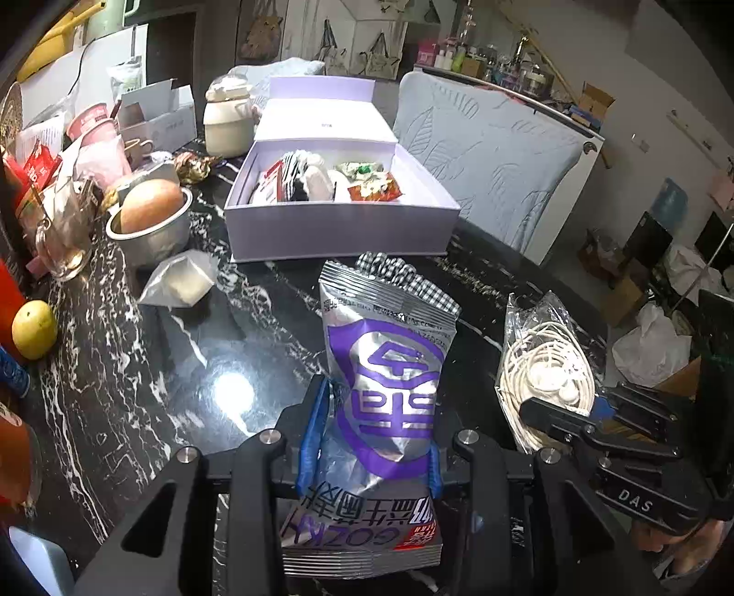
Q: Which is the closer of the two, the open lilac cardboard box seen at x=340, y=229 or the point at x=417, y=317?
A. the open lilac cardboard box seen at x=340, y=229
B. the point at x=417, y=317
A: B
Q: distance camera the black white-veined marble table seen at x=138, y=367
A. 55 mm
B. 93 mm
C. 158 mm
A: C
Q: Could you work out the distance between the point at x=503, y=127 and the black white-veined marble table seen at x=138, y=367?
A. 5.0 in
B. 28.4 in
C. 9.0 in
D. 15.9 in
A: B
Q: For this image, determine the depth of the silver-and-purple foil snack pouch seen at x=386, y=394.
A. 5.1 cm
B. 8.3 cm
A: B
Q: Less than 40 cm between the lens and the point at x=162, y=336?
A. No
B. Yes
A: B
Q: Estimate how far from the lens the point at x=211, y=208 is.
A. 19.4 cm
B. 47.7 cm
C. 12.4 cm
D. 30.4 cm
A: D
